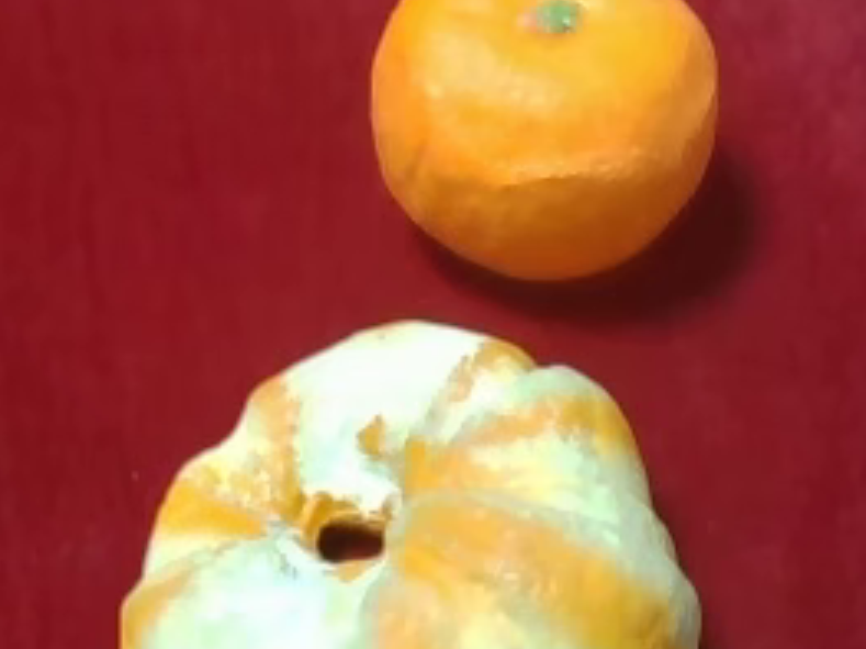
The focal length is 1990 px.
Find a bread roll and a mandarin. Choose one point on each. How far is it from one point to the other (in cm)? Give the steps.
Bread roll: at (416, 588), depth ≈ 34.8 cm
Mandarin: at (548, 103), depth ≈ 39.6 cm
Difference in the image plane ≈ 9.6 cm
Depth difference = 39.6 - 34.8 = 4.8 cm
Distance = √(difference in the image plane² + depth difference²) = √(9.6² + 4.8²) = 10.7 cm
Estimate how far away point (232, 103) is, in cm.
46.1
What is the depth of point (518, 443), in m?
0.37
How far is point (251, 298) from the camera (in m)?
0.43
